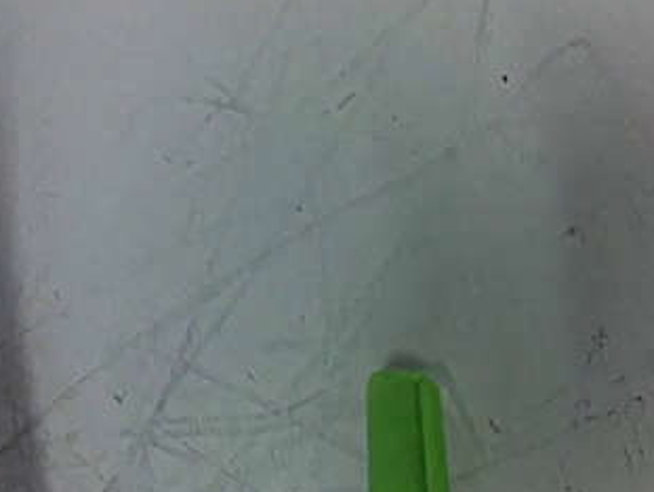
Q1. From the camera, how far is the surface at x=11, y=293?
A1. Maybe 20.8 cm.

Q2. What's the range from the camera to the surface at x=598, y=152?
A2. I'd estimate 14.0 cm.

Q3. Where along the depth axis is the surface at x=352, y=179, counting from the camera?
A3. Maybe 16.4 cm.

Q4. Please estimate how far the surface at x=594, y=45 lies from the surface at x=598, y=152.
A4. 2.6 cm

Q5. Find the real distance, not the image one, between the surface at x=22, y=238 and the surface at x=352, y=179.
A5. Straight line: 11.2 cm.

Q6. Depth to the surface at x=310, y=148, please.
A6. About 17.2 cm from the camera.

